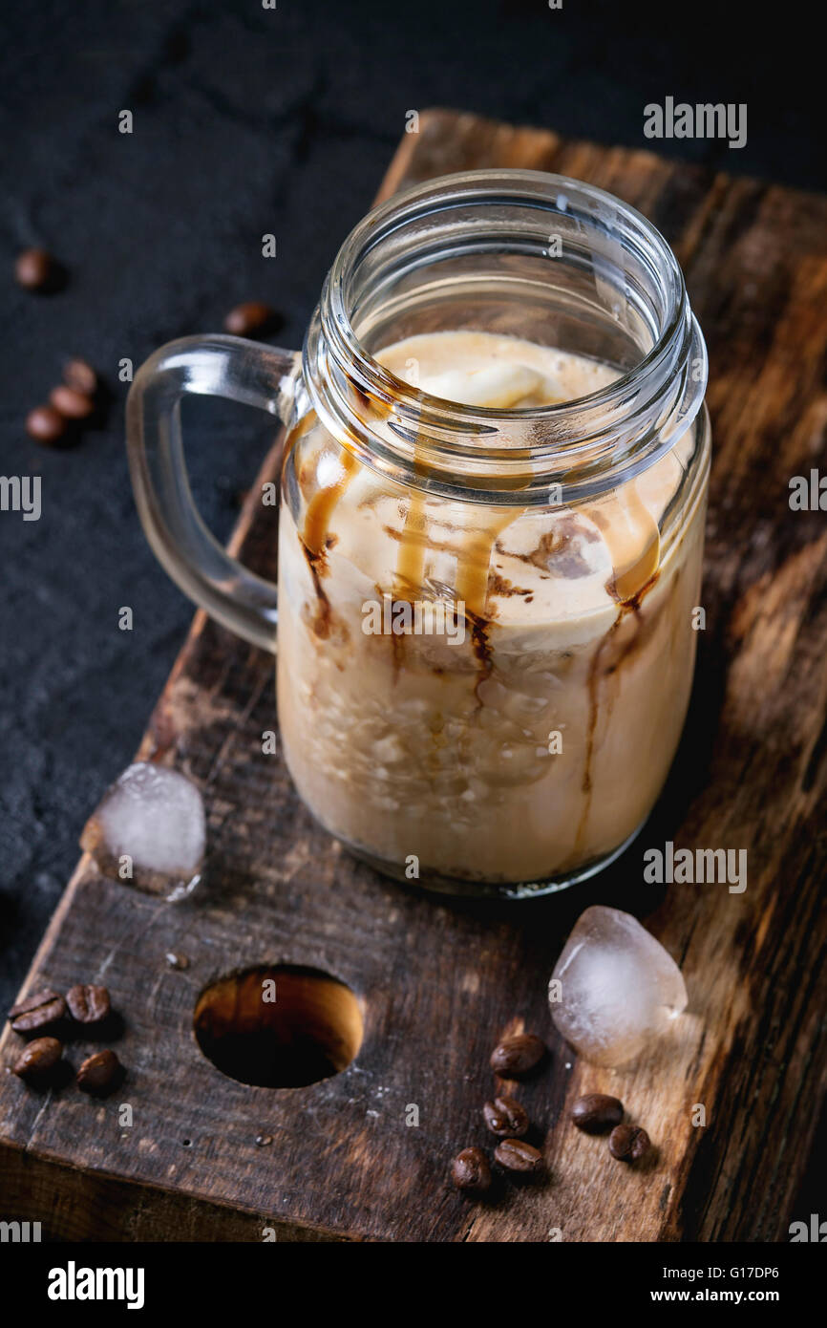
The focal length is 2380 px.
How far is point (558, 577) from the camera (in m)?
0.430
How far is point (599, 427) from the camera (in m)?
0.417
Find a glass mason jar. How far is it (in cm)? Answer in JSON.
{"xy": [469, 531], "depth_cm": 42.8}
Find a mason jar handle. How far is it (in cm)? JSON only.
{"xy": [172, 477], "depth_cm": 48.5}
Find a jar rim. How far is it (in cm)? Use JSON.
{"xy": [513, 426], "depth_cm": 41.3}
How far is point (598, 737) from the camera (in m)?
0.455
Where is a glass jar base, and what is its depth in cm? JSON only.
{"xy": [490, 888], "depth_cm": 48.8}
